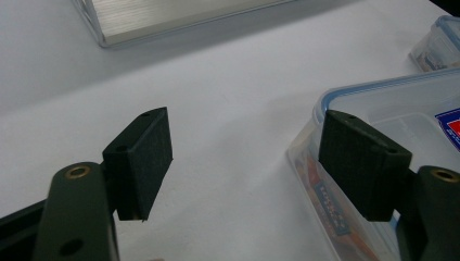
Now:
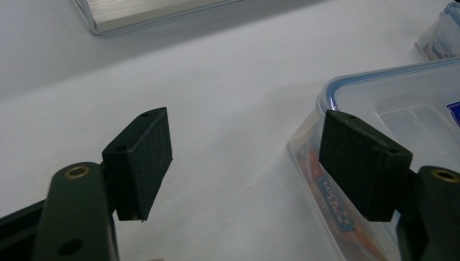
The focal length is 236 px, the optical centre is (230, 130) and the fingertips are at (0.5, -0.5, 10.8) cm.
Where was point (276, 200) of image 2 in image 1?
[275, 205]
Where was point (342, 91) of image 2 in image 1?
[337, 102]
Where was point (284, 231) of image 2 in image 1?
[283, 234]
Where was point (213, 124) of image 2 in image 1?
[214, 132]
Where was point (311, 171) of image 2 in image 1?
[309, 177]
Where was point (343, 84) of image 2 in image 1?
[339, 95]
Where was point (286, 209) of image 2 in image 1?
[285, 213]
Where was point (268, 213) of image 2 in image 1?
[268, 218]
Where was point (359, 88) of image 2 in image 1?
[352, 100]
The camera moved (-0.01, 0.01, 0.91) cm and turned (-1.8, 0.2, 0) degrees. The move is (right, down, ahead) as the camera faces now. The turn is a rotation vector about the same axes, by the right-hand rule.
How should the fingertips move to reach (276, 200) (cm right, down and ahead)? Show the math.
Match in image 1: (275, 205)
Lens distortion: small
With the camera's turn undone = (275, 205) rotated by (1.8, -0.2, 0) degrees = (274, 197)
Shift in y = 197 - 200 = -3 px, too small to triangulate
Depth: about 16.8 cm
Right of the camera = (x - centre x) * depth / focal length = (276 - 230) * 16.8 / 236 = 3.3 cm
Down from the camera = (y - centre y) * depth / focal length = (200 - 130) * 16.8 / 236 = 5.0 cm
Offset = (right, down, depth) - fingertips = (3.3, 5.0, 16.8) - (0.5, -0.5, 10.8) = (2.8, 5.5, 6.0) cm
Is that point where the fingertips would close? no
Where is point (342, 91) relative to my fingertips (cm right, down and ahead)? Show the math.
Match in image 1: (337, 102)
Lens distortion: small
With the camera's turn undone = (337, 102) rotated by (1.8, -0.2, 0) degrees = (336, 95)
Shift in x = 336 - 342 = -6 px, too small to triangulate
Depth: about 13.9 cm
Right of the camera = (x - centre x) * depth / focal length = (342 - 230) * 13.9 / 236 = 6.6 cm
Down from the camera = (y - centre y) * depth / focal length = (91 - 130) * 13.9 / 236 = -2.3 cm
Offset = (right, down, depth) - fingertips = (6.6, -2.3, 13.9) - (0.5, -0.5, 10.8) = (6.1, -1.8, 3.1) cm
Is that point where the fingertips would close? no
